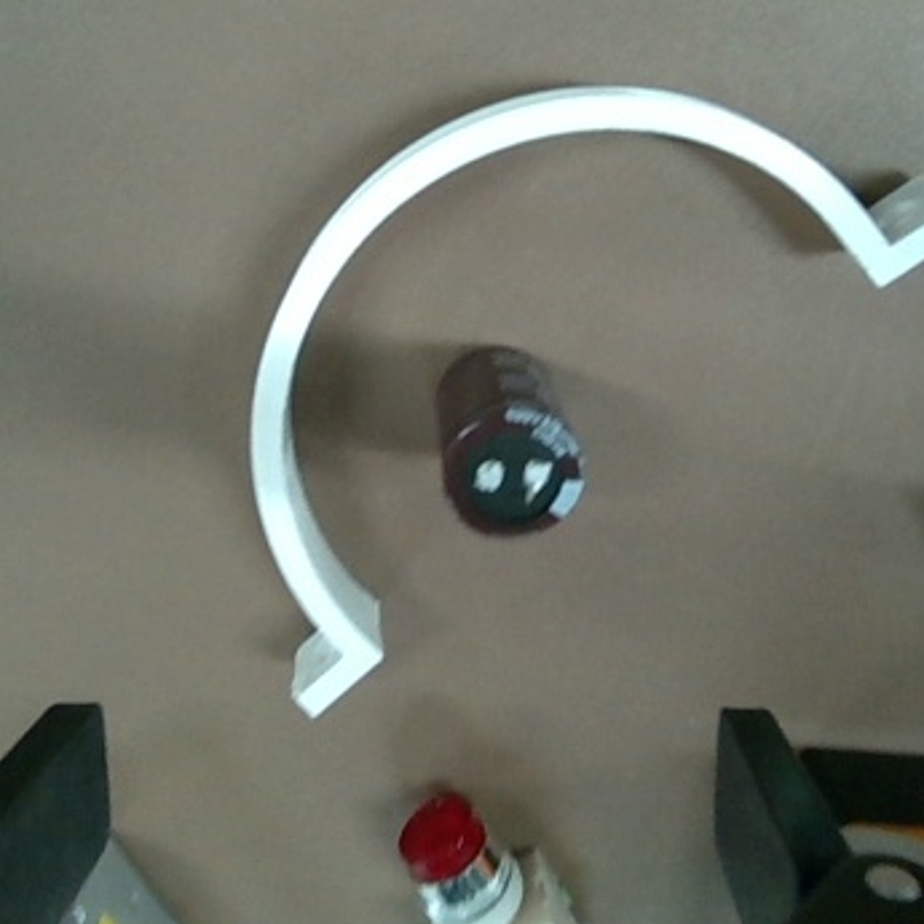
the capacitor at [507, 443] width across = 2.7 centimetres
